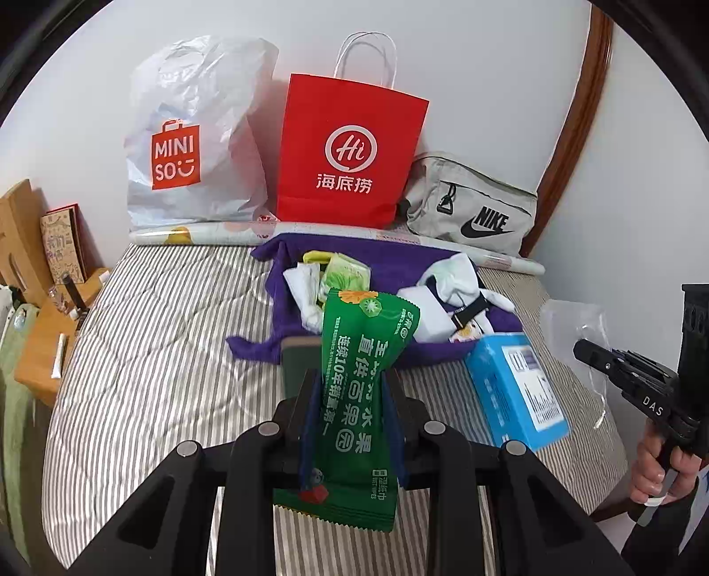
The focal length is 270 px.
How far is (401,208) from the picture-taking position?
529 mm

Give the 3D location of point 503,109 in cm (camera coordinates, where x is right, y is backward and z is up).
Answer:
(36.5, -44.0, 47.2)

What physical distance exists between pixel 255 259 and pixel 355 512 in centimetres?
36.7

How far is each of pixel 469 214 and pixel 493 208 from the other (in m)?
0.066

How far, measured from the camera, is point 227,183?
34.6 centimetres

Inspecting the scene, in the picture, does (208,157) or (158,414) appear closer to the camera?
(158,414)

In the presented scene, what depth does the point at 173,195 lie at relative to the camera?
0.320 metres

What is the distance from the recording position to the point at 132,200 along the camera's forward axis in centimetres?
31.7

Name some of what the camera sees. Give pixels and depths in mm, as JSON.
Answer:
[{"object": "dark green rectangular box", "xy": [298, 363], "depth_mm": 224}]

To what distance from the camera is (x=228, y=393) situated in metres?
0.249

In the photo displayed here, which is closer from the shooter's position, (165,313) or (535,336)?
(165,313)

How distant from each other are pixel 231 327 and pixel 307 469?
0.889 ft

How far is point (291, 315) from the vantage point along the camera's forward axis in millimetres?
300

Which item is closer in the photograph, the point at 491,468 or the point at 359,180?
the point at 491,468

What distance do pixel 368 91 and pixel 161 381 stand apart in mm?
481

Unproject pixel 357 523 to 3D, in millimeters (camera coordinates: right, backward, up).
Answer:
(3, -84, -87)

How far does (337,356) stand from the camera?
4.70 inches

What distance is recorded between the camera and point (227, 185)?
1.146 ft
